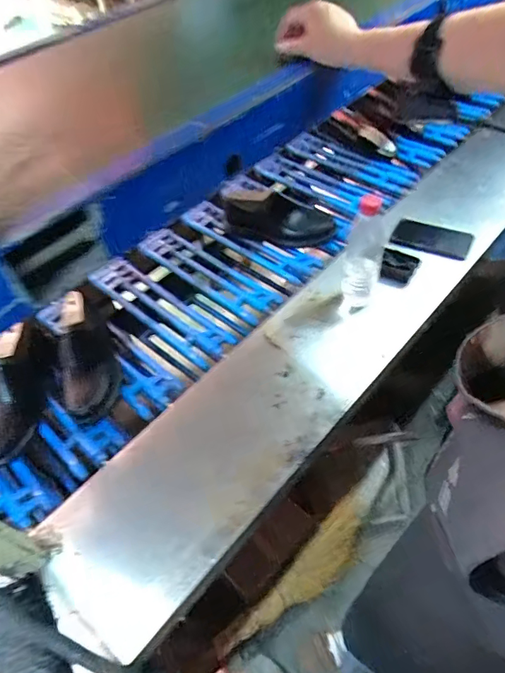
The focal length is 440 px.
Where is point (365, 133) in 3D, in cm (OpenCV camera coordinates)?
(31.6, -56.8, 123.9)

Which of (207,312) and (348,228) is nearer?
(348,228)

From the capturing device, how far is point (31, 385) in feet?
2.606

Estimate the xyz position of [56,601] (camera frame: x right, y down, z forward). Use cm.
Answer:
(-25.5, 34.6, 57.6)

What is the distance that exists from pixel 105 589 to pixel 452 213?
99.8cm

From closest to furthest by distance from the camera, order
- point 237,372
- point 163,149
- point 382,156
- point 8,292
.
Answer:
point 8,292, point 163,149, point 237,372, point 382,156

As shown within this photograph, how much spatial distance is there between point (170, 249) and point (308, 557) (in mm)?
815

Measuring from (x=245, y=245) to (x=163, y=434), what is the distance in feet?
1.728

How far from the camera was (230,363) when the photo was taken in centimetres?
78.3

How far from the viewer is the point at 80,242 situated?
452 mm

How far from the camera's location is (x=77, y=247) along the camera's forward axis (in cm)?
45.8

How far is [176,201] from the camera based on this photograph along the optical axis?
0.509 m

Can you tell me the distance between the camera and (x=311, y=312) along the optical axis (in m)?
0.856

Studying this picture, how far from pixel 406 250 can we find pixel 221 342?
42.1cm

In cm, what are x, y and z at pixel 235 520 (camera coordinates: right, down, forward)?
(-2.4, 25.5, 61.4)

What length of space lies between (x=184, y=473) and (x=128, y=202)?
1.318 ft

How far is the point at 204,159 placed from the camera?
507mm

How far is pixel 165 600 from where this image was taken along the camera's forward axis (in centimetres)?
56.4

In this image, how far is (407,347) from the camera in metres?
0.789

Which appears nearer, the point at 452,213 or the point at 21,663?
the point at 21,663

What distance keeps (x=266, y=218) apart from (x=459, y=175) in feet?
1.705

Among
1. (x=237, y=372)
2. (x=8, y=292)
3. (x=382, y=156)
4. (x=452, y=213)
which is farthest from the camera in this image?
(x=382, y=156)

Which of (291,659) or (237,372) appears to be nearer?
(237,372)
